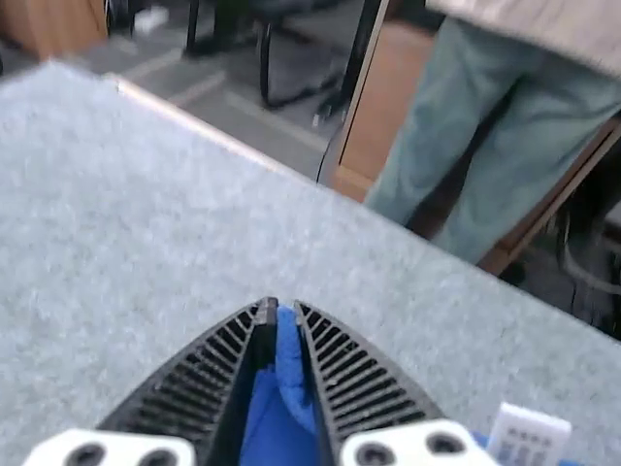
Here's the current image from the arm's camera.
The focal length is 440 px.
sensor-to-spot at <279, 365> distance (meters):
0.116
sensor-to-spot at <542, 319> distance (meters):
0.330
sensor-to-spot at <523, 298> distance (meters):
0.340
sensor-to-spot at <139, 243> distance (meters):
0.309
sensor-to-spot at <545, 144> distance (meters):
0.722
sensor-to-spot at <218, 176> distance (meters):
0.367
